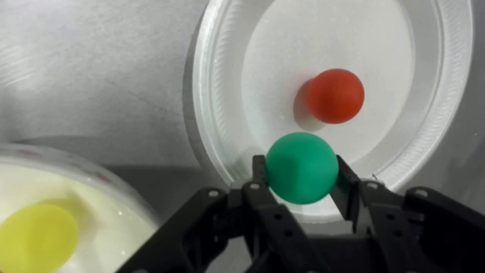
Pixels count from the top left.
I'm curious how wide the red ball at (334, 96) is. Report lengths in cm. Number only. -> 4
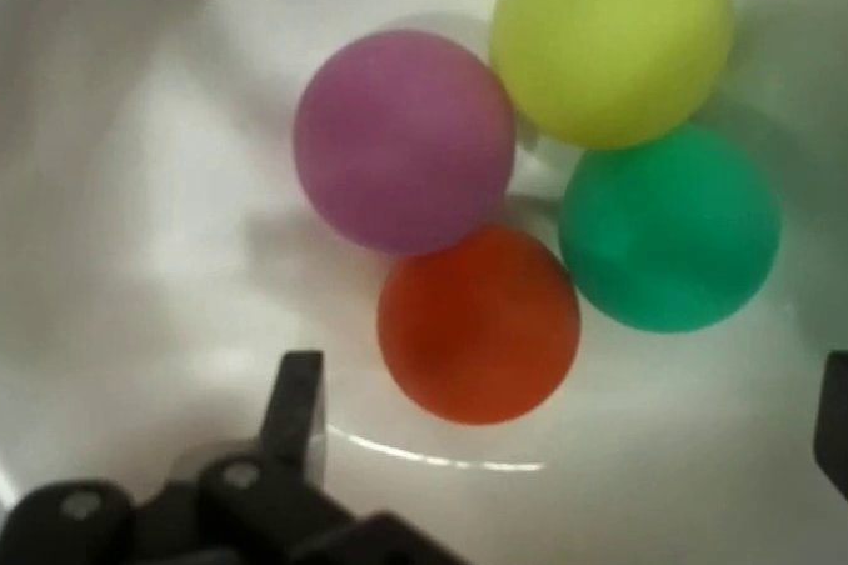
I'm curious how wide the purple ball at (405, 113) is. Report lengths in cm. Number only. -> 4
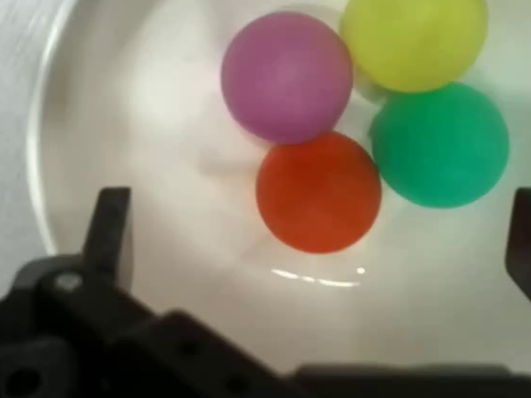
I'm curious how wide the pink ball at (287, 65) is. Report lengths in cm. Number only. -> 4
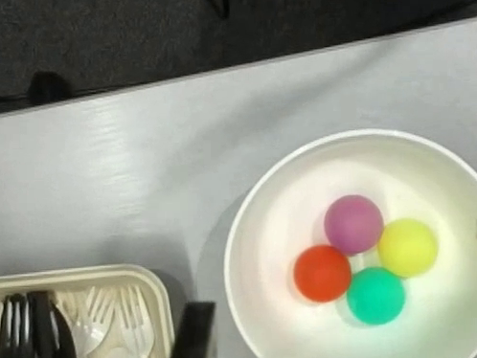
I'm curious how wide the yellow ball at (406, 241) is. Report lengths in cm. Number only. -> 4
